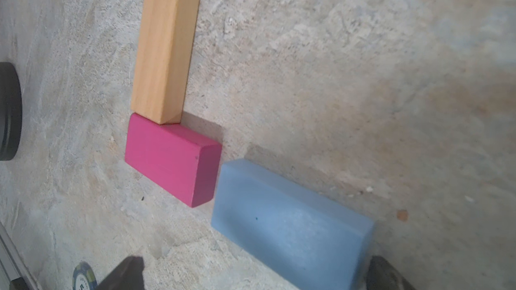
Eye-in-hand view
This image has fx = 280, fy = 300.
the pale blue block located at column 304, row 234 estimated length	59 millimetres
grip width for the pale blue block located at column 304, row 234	30 millimetres
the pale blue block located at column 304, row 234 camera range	95 millimetres
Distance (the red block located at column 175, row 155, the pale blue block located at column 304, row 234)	72 millimetres
